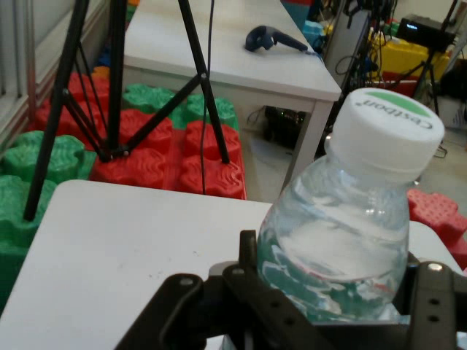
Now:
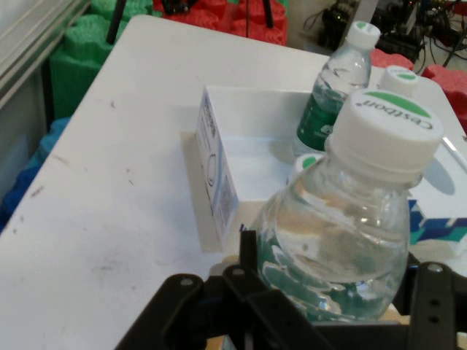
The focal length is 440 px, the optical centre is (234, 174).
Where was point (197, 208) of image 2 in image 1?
out of view
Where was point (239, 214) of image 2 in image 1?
out of view
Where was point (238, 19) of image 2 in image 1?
[188, 156]
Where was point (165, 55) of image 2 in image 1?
[103, 243]
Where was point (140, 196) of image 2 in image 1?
out of view
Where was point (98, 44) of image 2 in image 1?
[12, 223]
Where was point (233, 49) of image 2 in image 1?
[192, 217]
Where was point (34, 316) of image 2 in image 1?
out of view
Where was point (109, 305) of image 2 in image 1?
out of view
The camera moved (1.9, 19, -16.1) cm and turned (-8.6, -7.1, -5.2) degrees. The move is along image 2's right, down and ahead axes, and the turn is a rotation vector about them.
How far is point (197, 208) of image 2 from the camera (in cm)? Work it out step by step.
Same point in image 1: out of view, so can't triangulate
Depth by eye ≈ 50.2 cm
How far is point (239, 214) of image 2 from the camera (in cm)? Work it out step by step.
Same point in image 1: out of view, so can't triangulate
Depth by eye ≈ 42.2 cm
